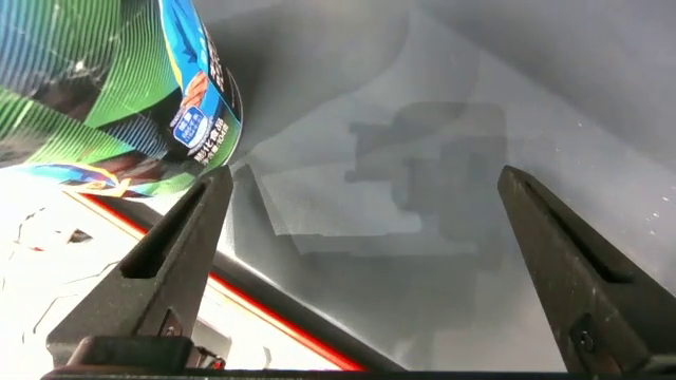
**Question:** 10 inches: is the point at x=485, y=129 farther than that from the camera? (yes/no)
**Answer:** No.

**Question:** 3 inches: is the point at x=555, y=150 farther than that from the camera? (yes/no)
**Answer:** Yes.

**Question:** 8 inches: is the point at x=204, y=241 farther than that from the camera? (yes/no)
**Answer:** No.

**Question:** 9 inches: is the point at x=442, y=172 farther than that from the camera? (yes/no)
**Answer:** No.

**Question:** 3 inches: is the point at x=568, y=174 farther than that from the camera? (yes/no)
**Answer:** Yes.

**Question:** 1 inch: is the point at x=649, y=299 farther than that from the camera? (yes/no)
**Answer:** Yes.

